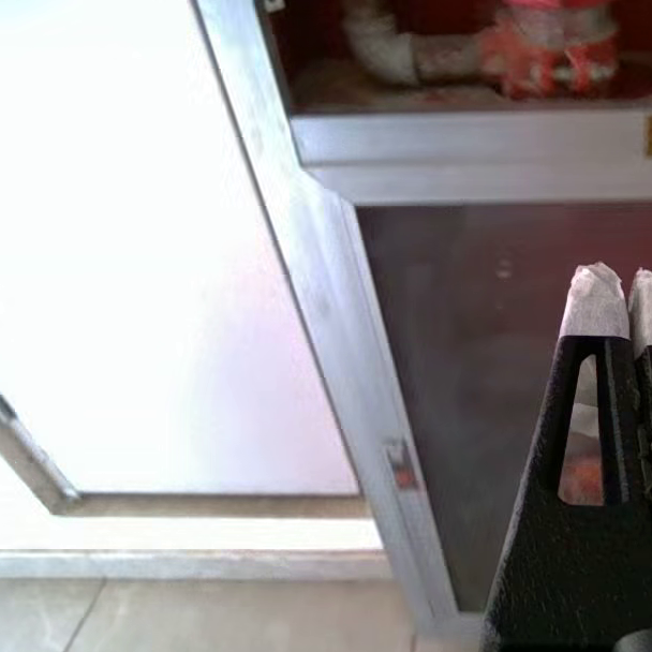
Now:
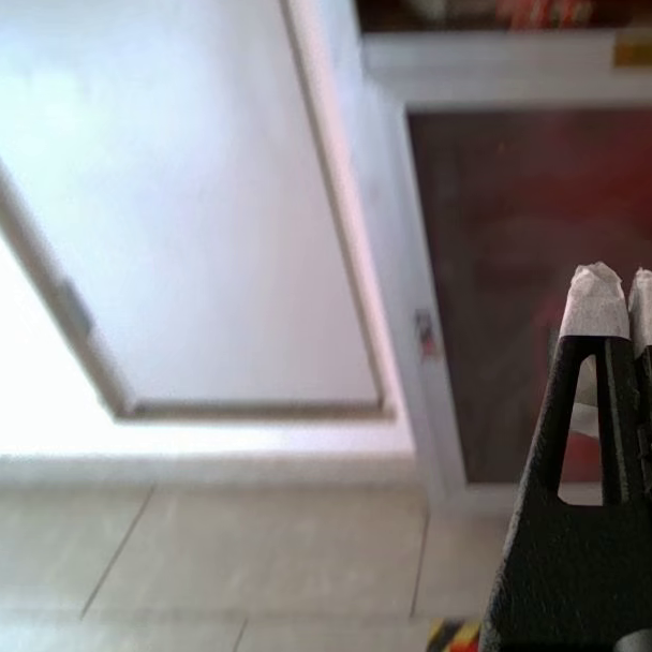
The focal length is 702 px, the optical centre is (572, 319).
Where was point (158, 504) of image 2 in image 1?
[106, 605]
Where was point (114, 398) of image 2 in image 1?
[51, 485]
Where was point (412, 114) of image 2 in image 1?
[362, 207]
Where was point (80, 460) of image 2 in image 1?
[18, 553]
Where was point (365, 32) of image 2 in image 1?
[294, 110]
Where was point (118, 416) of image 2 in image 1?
[56, 506]
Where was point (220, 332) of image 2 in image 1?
[166, 421]
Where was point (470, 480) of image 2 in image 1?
[461, 609]
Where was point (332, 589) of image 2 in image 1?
out of view
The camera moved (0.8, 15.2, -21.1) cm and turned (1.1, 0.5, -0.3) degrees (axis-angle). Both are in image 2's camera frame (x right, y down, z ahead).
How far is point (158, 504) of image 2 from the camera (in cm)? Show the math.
In image 1: (106, 605)
Lens distortion: too large to triangulate
Estimated depth ≈ 145.3 cm
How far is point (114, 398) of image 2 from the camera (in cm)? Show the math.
In image 1: (51, 485)
Lens distortion: too large to triangulate
Estimated depth ≈ 137.5 cm
